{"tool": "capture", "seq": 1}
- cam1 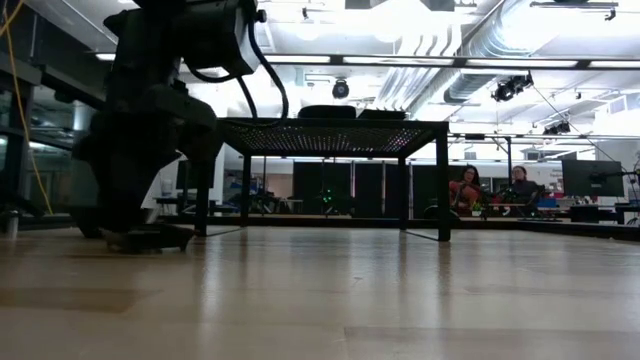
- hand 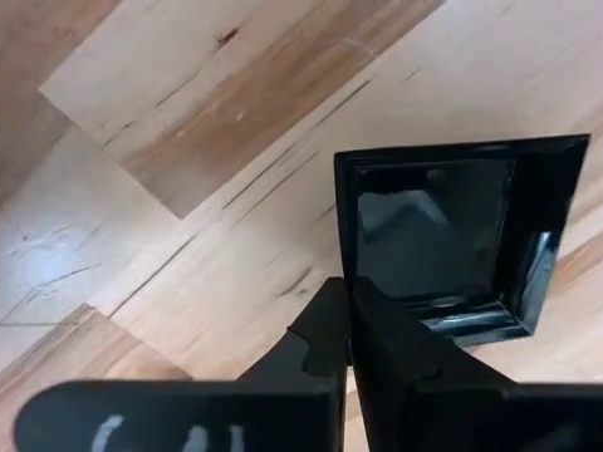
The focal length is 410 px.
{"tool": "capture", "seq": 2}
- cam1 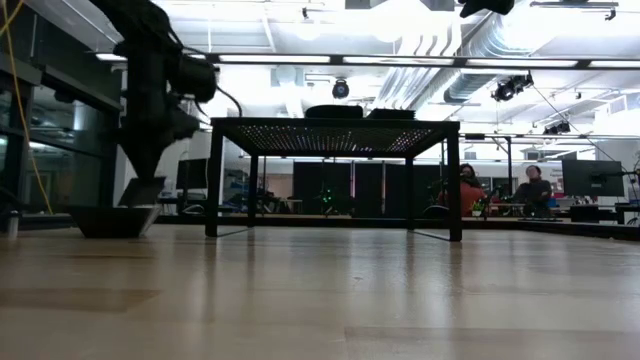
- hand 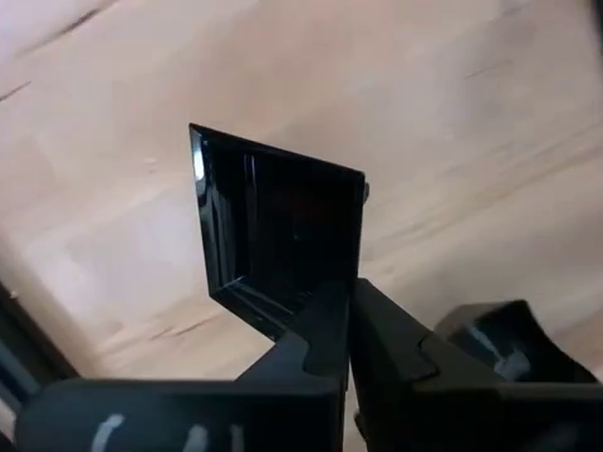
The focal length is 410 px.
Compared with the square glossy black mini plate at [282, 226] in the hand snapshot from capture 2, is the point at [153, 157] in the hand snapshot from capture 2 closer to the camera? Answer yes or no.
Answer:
No
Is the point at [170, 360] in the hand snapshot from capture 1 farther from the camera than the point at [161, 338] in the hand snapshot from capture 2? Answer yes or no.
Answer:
No
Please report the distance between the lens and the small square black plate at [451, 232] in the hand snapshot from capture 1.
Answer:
Roughly 4.6 in
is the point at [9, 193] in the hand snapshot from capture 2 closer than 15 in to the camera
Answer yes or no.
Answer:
Yes
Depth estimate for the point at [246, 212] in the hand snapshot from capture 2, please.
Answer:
Roughly 5.2 in
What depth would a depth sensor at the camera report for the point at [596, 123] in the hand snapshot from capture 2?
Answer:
Roughly 6.5 in
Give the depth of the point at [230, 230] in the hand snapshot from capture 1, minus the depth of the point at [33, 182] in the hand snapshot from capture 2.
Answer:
-2.3 in
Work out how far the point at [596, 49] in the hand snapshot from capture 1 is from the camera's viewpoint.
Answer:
Roughly 3.9 in
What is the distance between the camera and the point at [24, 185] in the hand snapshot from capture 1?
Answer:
Roughly 4.0 in
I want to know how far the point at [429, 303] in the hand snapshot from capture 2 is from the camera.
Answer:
Roughly 7.5 in
